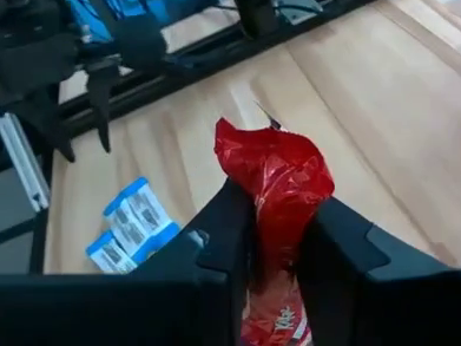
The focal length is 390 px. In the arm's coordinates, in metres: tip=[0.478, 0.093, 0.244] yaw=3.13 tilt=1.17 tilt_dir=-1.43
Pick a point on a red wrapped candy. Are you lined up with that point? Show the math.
Red wrapped candy: pixel (269, 176)
Going straight down, the gripper lands at: (276, 196)
Gap right in the image ≈ 0.004 m
Gap up in the image ≈ -0.009 m, after correcting for the viewing angle (in raw pixels, the point is above the landing spot)
Image right, in the arm's axes = (cos(yaw), sin(yaw)) = (cos(3.13), sin(3.13)) = (-1.000, 0.012)
Image up, in the arm's axes = (-sin(yaw), cos(yaw)) = (-0.012, -1.000)
Move = gap right × image right + gap up × image up = 0.004 × (-1.000, 0.012) + (-0.009) × (-0.012, -1.000) = (-0.004, 0.009) m
Target = tip + move = (0.478, 0.093) + (-0.004, 0.009) = (0.474, 0.102) m
Length of the move = √((-0.004)² + 0.009²) = 0.010 m
Lined up (within 0.02 m)? 0.010 < 0.02, so yes
